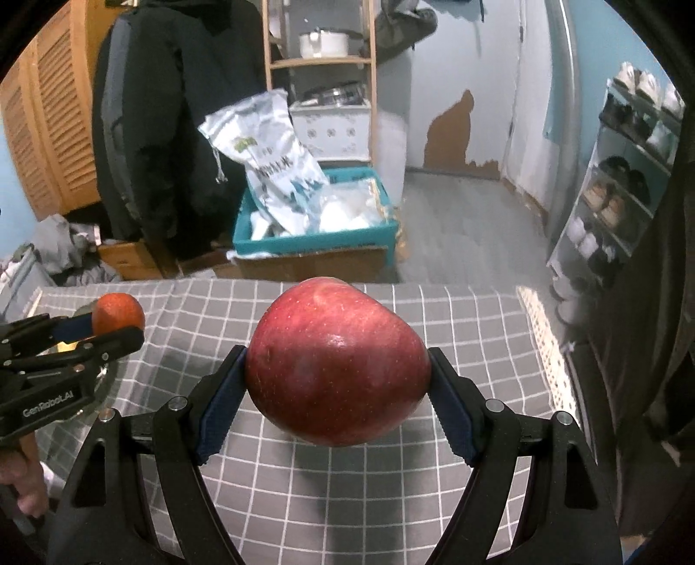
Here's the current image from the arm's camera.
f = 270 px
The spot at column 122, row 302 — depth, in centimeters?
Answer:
14.2 cm
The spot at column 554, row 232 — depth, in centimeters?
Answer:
101.6 cm
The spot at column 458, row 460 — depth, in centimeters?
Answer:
22.9 cm
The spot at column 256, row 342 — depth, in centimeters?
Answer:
9.8 cm
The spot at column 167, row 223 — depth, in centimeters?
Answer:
59.0 cm
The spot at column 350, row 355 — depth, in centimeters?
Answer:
8.2 cm
